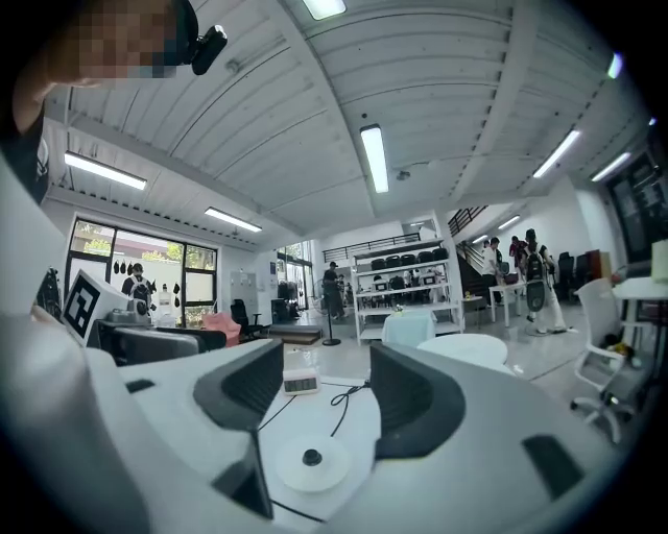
- Guess how far the small clock @ (299,384) is from the lens.
- The small clock @ (299,384) is at a depth of 1.4 feet.
- Estimate the camera's range to the spot at pixel (184,263).
- The distance between the lens and the spot at pixel (184,263) is 10.0 feet.
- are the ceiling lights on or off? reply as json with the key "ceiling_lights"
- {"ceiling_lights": "on"}
- Tell me the distance from the viewpoint to the spot at pixel (230,218).
- Looking through the camera, the spot at pixel (230,218) is about 7.8 feet away.
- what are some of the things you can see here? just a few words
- gripper jaws, ceiling lights, shelves, tables, chairs, people, windows
- Going by depth from the camera, is the spot at pixel (355,356) the nearer one relative to the spot at pixel (303,347)? True or false?
- True.
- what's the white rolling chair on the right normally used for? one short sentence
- it's used for sitting on, usually while working at a desk.
